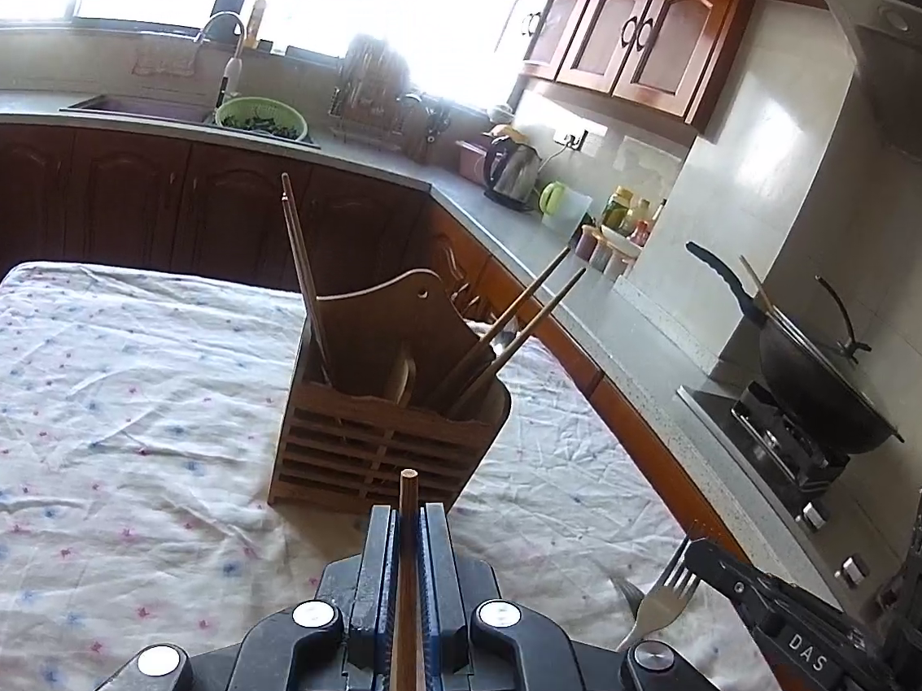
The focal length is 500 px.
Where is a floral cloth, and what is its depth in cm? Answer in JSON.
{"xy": [70, 512], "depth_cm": 28.7}
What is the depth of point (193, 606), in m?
0.275
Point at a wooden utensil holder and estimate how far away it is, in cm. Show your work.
Pixel: (342, 449)
Edges: (285, 412), (478, 462)
Apparent size = √((478 - 285)² + (462 - 412)²) = 199 px
Actual size ≈ 14.2 cm
Depth = focal length · actual size / apparent size = 500 · 14.2 / 199 = 35.7 cm
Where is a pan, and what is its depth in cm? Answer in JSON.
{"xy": [812, 376], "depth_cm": 55.0}
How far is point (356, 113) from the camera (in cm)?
157.3
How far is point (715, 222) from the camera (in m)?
0.878
